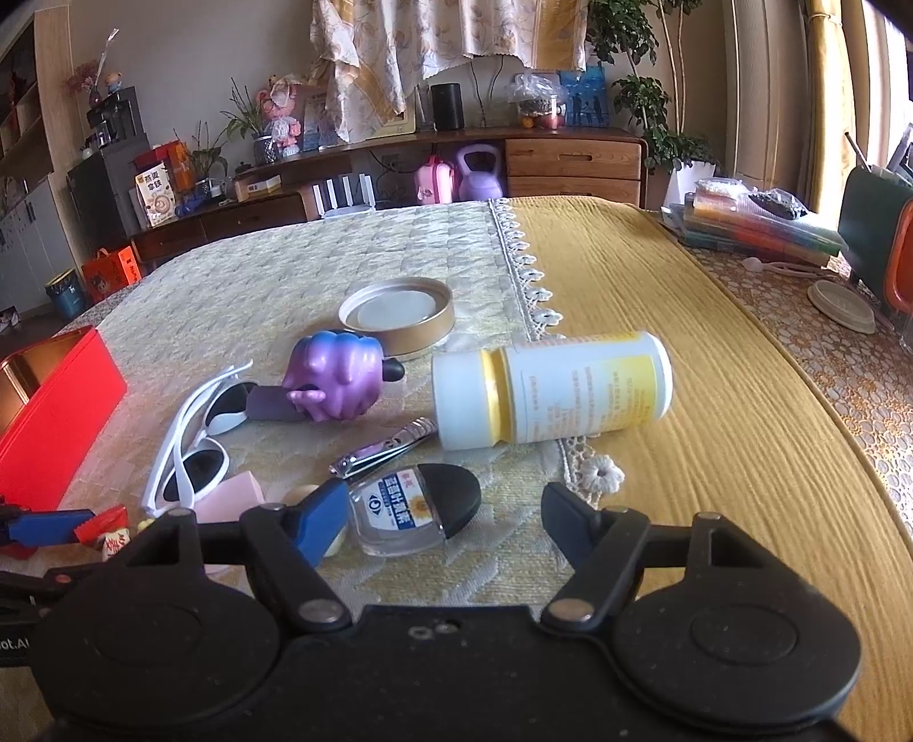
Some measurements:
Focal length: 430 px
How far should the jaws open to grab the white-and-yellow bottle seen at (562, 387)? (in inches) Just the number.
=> 1.7
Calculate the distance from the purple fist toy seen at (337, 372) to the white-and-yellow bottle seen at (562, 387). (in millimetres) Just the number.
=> 102
